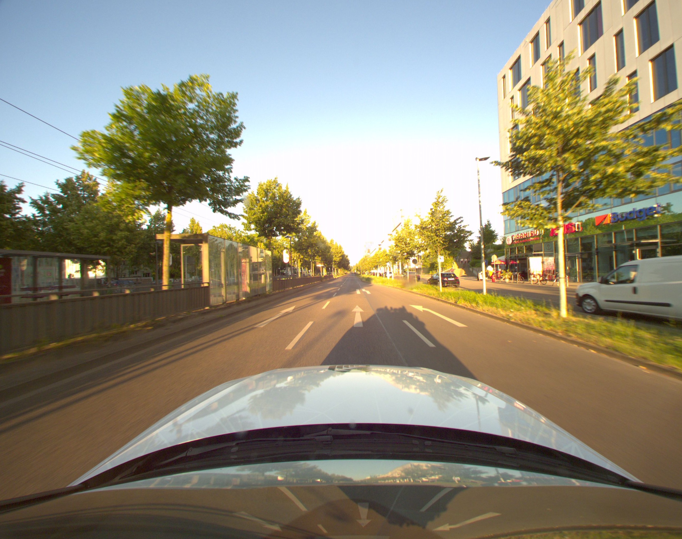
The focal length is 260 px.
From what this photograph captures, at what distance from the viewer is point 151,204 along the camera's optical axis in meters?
7.33

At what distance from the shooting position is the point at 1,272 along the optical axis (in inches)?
496

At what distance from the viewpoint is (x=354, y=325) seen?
7479 mm

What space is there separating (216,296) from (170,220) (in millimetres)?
3263

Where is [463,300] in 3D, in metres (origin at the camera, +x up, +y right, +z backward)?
(-1.45, 5.28, -11.41)

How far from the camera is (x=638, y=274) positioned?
7129 millimetres

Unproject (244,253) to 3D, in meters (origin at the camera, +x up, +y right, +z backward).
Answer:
(0.74, -5.05, -12.71)

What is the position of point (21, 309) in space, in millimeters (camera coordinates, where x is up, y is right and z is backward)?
(-641, -5031, -3954)

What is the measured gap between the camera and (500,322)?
307 inches

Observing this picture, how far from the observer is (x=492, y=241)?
54.9 meters

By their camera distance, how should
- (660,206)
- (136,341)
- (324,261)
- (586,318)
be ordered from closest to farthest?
(136,341) < (586,318) < (660,206) < (324,261)

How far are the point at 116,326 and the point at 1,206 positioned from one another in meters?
25.9

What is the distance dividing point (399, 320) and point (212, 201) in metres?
7.15

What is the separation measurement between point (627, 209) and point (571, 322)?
1822 cm

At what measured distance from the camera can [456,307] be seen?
11.3m

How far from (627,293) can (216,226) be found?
2936 inches

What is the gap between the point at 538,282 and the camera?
22.2 meters

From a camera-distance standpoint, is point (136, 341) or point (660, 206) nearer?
point (136, 341)

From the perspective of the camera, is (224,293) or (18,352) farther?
(224,293)

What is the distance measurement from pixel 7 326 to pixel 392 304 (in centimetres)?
1135

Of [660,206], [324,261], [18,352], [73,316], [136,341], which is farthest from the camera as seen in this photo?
[324,261]

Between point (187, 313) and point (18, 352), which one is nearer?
point (18, 352)

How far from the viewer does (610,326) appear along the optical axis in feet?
18.3
